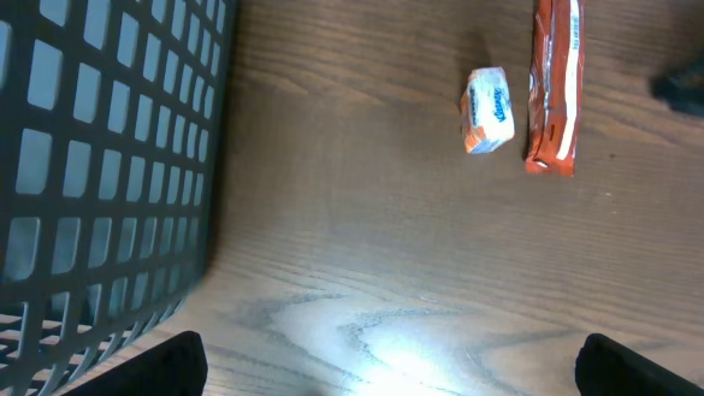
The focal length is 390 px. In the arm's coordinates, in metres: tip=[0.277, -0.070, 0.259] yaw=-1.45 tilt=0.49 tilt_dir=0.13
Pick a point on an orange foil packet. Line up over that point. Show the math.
Orange foil packet: at (560, 47)
Going straight down, the gripper lands at: (388, 264)
Error right in the image ≈ 0.151 m
Error up in the image ≈ 0.194 m
Image right, in the arm's axes = (cos(yaw), sin(yaw)) = (cos(-1.45), sin(-1.45)) = (0.121, -0.993)
Image up, in the arm's axes = (-sin(yaw), cos(yaw)) = (0.993, 0.121)
Move = error right × image right + error up × image up = 0.151 × (0.121, -0.993) + 0.194 × (0.993, 0.121) = (0.211, -0.126) m
New position = tip + move = (0.277, -0.070) + (0.211, -0.126) = (0.488, -0.196) m
Length of the move = √(0.211² + (-0.126)²) = 0.246 m
Already lined up (within 0.02 m)? 0.246 ≥ 0.02, so no
